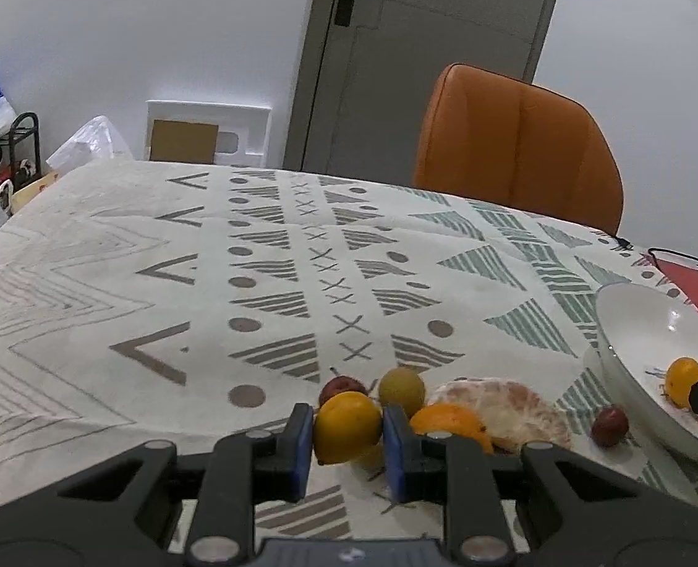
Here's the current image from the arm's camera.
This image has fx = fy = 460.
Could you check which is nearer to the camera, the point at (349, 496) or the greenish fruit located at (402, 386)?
The point at (349, 496)

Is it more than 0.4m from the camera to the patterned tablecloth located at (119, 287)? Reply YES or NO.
NO

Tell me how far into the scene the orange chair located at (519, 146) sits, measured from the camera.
0.813m

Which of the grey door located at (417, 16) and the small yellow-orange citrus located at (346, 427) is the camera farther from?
The grey door

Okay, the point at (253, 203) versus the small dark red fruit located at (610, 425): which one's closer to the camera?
The small dark red fruit located at (610, 425)

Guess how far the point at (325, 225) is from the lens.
0.403m

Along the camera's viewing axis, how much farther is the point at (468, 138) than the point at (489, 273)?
0.347m

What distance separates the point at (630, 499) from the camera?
0.062m

